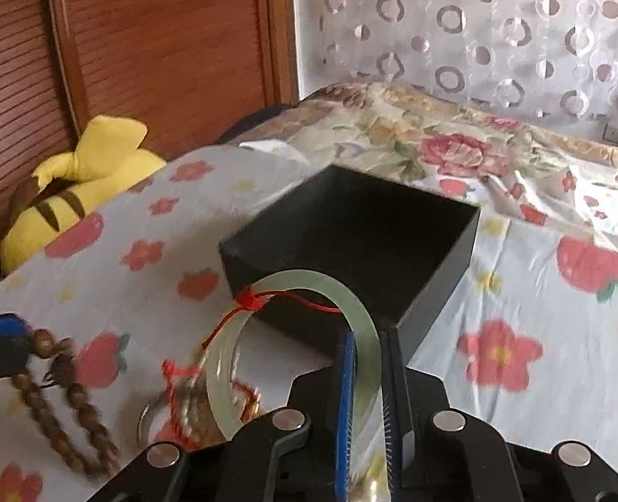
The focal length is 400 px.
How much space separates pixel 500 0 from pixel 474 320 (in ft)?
6.149

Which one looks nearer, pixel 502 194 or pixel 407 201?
pixel 407 201

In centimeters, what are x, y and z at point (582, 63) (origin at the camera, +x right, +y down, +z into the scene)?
(124.7, -88.4, 141.4)

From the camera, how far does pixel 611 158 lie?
939mm

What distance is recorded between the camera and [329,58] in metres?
2.131

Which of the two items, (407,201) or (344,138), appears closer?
(407,201)

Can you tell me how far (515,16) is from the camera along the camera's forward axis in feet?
4.826

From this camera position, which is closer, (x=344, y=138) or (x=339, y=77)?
(x=344, y=138)

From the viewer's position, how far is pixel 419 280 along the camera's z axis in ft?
0.917

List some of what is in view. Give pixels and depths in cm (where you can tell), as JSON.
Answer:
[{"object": "square black box", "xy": [349, 251], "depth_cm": 31.2}, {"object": "plush toy", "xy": [81, 193], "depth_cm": 65.5}, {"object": "floral sheet", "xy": [599, 357], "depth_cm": 21.0}, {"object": "bangle", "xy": [299, 324]}]

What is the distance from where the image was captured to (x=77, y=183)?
0.675 metres

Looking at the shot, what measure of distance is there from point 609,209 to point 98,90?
48.74 inches

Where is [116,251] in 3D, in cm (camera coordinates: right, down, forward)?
(-18.6, 0.2, 35.8)

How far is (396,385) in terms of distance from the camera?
0.091 metres

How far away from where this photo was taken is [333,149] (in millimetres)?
1038

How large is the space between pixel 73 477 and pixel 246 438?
0.201 m

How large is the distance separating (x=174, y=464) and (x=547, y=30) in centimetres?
204.7

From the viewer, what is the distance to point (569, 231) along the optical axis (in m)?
0.628
